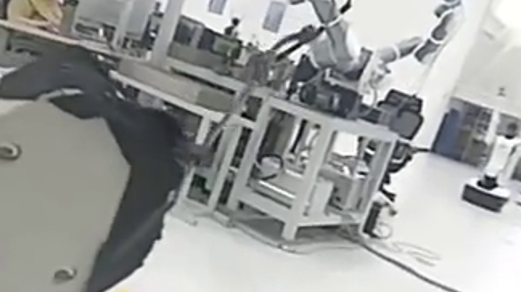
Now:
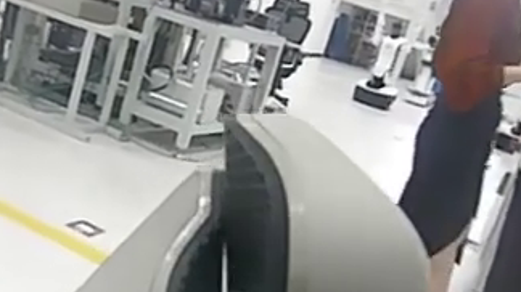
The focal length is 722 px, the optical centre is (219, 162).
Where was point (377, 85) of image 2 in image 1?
[488, 185]
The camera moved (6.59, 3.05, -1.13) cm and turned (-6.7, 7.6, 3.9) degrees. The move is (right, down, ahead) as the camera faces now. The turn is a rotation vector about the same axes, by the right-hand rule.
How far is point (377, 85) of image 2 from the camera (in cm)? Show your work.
Match in image 1: (488, 185)
Lens distortion: small
Without the rotation = (488, 185) rotated by (6.7, -7.6, -3.9) degrees = (382, 87)
Disparity in x = 382 - 377 = 5 px, too small to triangulate
Depth ≈ 678.2 cm
